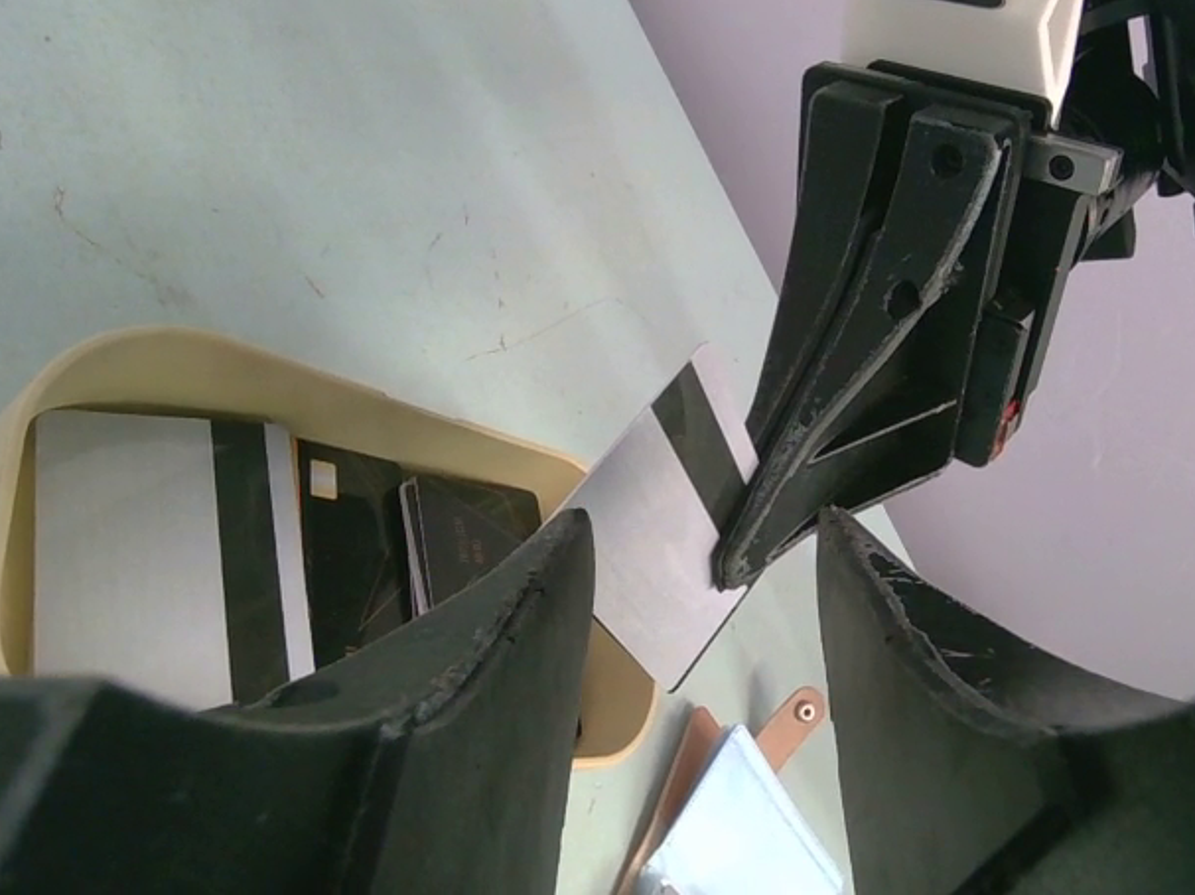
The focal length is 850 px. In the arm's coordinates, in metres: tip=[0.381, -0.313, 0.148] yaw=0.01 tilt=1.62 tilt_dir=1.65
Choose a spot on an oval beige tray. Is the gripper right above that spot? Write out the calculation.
Oval beige tray: pixel (158, 367)
Spot straight below the gripper: (247, 731)
Error right in the picture ≈ -0.066 m
Error up in the picture ≈ 0.053 m
Picture right, in the arm's axes = (cos(yaw), sin(yaw)) = (cos(0.01), sin(0.01)) = (1.000, 0.010)
Picture up, in the arm's axes = (-sin(yaw), cos(yaw)) = (-0.010, 1.000)
Move = error right × picture right + error up × picture up = -0.066 × (1.000, 0.010) + 0.053 × (-0.010, 1.000) = (-0.067, 0.052) m
Target = tip + move = (0.381, -0.313) + (-0.067, 0.052) = (0.314, -0.261) m
Distance to move = √((-0.067)² + 0.052²) = 0.085 m
Lined up (within 0.02 m)? 0.085 ≥ 0.02, so no
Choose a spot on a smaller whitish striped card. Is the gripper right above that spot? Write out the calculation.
Smaller whitish striped card: pixel (657, 495)
Spot straight below the gripper: (247, 731)
Error right in the picture ≈ 0.012 m
Error up in the picture ≈ 0.025 m
Picture right, in the arm's axes = (cos(yaw), sin(yaw)) = (cos(0.01), sin(0.01)) = (1.000, 0.010)
Picture up, in the arm's axes = (-sin(yaw), cos(yaw)) = (-0.010, 1.000)
Move = error right × picture right + error up × picture up = 0.012 × (1.000, 0.010) + 0.025 × (-0.010, 1.000) = (0.012, 0.025) m
Target = tip + move = (0.381, -0.313) + (0.012, 0.025) = (0.393, -0.288) m
Distance to move = √(0.012² + 0.025²) = 0.028 m
Lined up (within 0.02 m)? 0.028 ≥ 0.02, so no
